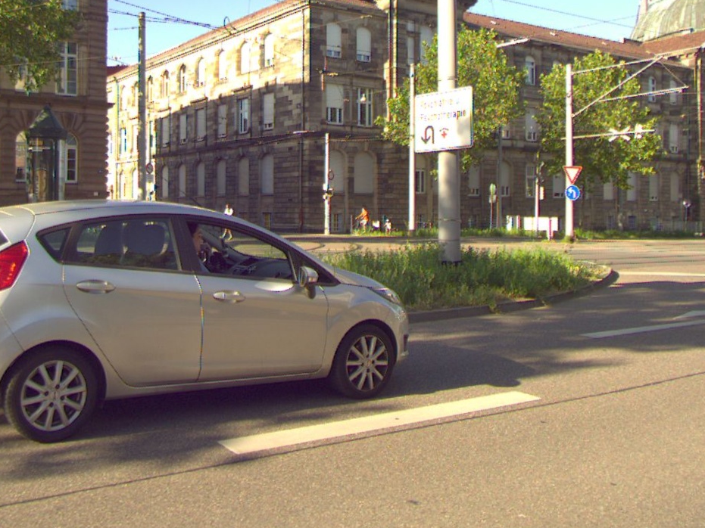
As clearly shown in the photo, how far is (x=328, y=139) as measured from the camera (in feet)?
169

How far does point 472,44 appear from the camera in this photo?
47.1m

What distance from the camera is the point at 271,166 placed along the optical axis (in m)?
53.4

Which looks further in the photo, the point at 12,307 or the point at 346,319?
the point at 346,319

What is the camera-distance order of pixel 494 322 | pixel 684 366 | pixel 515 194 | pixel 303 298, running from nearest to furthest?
pixel 303 298
pixel 684 366
pixel 494 322
pixel 515 194

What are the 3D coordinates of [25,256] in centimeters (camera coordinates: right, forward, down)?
(-202, 437, -3)

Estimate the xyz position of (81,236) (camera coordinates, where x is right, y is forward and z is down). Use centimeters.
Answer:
(-211, 556, -19)

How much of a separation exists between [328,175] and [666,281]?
34.1 m

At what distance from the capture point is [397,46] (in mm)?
54008

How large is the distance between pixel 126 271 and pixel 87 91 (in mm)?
37929

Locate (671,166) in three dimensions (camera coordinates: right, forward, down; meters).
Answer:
(30.66, 79.70, -9.46)

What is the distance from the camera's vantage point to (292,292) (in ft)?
17.9

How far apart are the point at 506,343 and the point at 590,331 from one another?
1.57 m

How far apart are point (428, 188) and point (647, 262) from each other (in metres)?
37.7

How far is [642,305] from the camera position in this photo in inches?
472

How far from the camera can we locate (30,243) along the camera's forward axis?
14.4 feet

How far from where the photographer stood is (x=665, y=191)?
78899 mm

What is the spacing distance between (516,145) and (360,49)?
1744 cm

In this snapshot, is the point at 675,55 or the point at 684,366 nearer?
the point at 684,366

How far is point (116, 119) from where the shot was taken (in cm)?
7545

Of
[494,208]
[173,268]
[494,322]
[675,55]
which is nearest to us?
[173,268]

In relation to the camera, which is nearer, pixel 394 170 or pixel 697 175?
pixel 394 170

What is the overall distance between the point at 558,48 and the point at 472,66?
21858 mm
